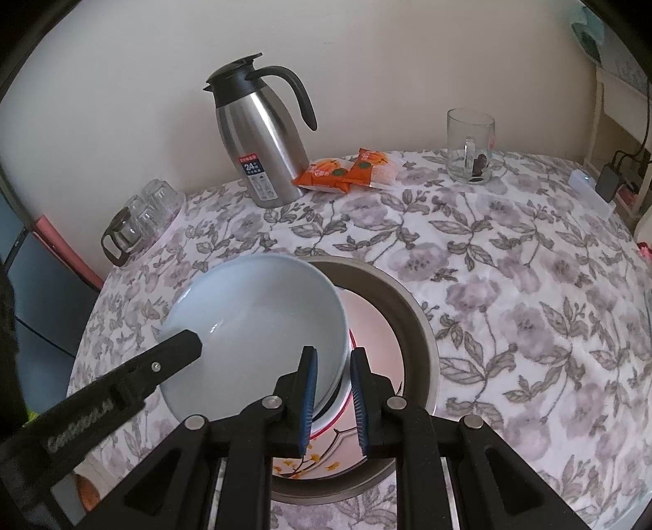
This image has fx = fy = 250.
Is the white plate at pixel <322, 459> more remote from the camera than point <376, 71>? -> No
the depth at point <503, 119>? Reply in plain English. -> The range from the camera to point <503, 119> is 37.9 cm.
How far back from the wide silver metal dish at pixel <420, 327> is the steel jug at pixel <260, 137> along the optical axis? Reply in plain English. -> With the wide silver metal dish at pixel <420, 327> set to zero depth, the steel jug at pixel <260, 137> sits at 16.1 cm.
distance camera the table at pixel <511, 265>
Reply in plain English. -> The table at pixel <511, 265> sits 25.6 cm from the camera.
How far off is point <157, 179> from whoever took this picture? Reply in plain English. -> The estimated depth of point <157, 179> from the camera is 58.1 cm.
